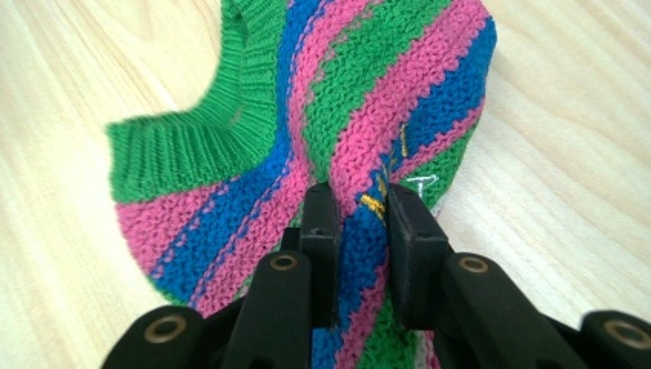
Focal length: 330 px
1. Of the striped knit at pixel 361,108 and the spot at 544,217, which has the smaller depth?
The striped knit at pixel 361,108.
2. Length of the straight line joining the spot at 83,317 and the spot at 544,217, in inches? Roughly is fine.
Around 8 inches.
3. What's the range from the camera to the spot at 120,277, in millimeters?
Around 143 millimeters.
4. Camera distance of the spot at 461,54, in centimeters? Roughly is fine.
Around 10 centimeters.
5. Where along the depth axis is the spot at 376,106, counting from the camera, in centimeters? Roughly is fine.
Around 9 centimeters.
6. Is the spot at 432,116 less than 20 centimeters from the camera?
Yes.
